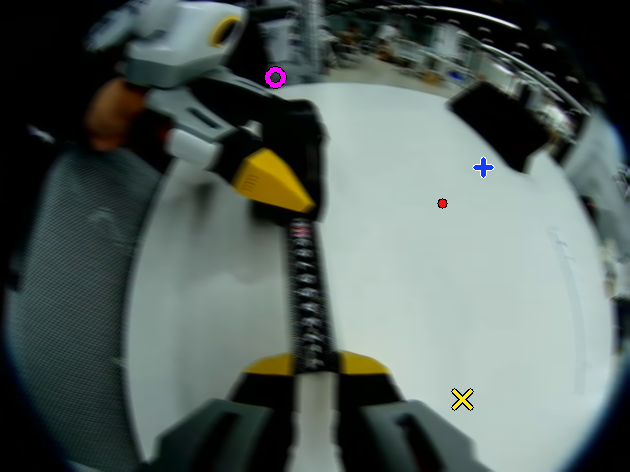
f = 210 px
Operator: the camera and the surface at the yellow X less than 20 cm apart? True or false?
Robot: true
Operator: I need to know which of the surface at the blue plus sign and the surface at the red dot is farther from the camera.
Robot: the surface at the blue plus sign
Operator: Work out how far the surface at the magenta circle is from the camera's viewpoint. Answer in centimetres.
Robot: 72.4 cm
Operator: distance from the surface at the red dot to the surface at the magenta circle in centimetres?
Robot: 99.9 cm
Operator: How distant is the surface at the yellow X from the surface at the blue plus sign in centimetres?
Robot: 29.8 cm
